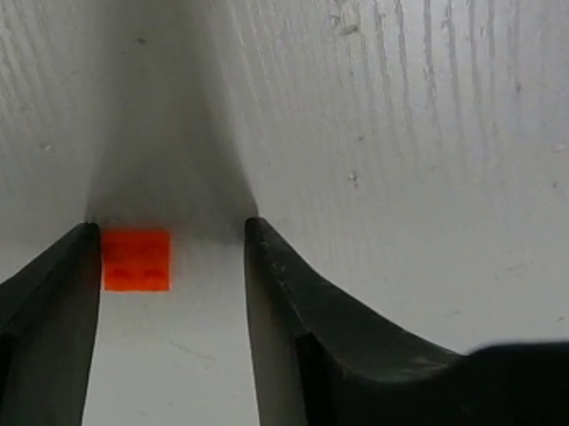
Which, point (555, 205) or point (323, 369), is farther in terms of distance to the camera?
point (555, 205)

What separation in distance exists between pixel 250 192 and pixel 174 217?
1.8cm

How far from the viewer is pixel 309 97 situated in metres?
0.133

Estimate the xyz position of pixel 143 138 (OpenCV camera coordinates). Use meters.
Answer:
(-0.030, -0.016, 0.134)

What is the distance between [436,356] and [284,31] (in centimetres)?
7.2

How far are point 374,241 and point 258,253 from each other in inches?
1.81

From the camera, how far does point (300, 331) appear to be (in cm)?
8.4

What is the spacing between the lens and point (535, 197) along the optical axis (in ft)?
0.516

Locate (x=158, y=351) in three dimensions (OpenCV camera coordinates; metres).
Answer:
(-0.034, 0.037, 0.174)

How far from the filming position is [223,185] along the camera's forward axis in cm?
14.4

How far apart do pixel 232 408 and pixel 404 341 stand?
0.120 m

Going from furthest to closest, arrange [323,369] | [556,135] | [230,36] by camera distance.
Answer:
[556,135] > [230,36] > [323,369]

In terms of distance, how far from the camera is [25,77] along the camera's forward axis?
0.398ft

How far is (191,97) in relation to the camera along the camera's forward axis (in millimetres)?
129

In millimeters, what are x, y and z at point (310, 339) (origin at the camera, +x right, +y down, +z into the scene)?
(3, 15, 81)

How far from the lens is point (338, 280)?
0.166 metres

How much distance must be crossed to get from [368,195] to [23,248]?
8.1 centimetres

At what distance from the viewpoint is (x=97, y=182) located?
0.139 m

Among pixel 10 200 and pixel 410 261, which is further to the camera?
pixel 410 261

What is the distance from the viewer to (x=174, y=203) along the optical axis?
5.71 inches

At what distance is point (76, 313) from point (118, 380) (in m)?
0.073

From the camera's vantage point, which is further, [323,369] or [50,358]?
[50,358]

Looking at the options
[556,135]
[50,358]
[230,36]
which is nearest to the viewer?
[50,358]
